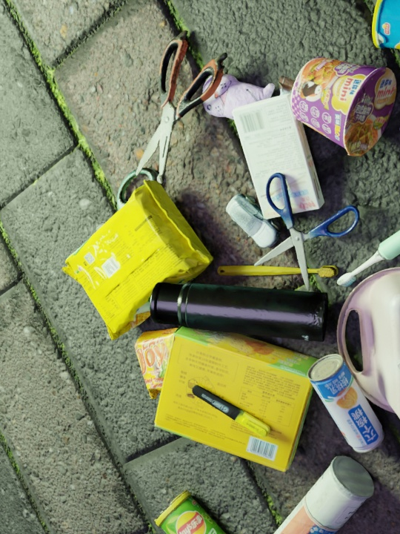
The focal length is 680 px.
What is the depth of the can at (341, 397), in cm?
91.8
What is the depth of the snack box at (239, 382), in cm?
98.4
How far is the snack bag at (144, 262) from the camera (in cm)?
103.9
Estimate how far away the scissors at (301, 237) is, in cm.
92.3
